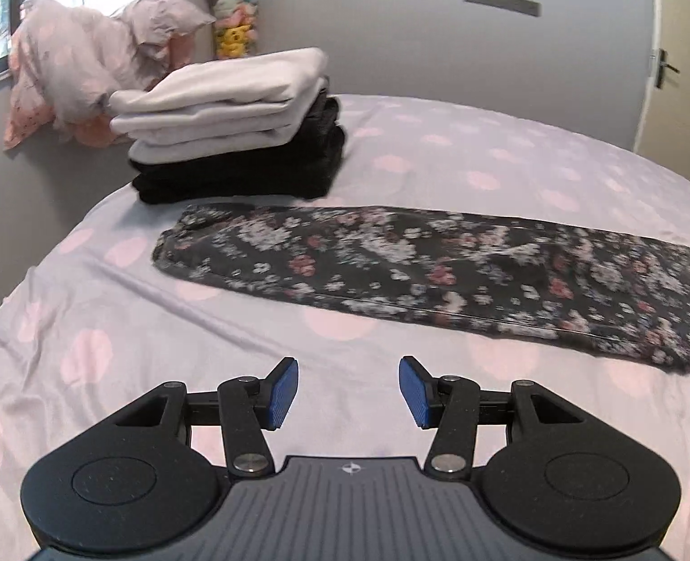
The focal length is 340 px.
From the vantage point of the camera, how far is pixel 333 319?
0.278 m

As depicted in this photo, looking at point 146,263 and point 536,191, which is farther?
point 536,191

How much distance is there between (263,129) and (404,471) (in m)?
0.367

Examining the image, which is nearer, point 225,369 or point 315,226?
point 225,369

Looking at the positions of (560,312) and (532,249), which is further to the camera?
(532,249)

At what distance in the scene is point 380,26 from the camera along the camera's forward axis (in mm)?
1423

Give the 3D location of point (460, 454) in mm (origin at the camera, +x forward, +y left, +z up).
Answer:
(63, -25, -37)

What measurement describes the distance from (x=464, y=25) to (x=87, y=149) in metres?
1.804

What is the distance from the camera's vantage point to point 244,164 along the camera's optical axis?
1.330 feet

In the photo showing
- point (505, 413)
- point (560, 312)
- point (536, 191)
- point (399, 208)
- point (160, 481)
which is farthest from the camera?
point (536, 191)

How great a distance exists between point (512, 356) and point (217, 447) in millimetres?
232

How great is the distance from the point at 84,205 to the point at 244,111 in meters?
1.204

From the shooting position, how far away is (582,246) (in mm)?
348

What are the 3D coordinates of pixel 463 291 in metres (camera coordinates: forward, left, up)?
(0.296, -0.108, -0.010)

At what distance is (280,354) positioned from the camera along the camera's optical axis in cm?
25.0

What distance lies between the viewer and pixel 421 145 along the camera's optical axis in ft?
1.940

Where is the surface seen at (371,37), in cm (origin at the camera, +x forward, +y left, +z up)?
(147.5, -13.6, 131.5)

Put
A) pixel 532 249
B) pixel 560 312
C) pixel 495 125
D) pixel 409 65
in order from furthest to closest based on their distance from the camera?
1. pixel 409 65
2. pixel 495 125
3. pixel 532 249
4. pixel 560 312

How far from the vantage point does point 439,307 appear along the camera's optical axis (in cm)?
28.2

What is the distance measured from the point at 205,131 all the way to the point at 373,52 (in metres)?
1.624

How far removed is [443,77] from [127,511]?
190.4cm

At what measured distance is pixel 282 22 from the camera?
1.519 m

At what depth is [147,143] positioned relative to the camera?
371 mm
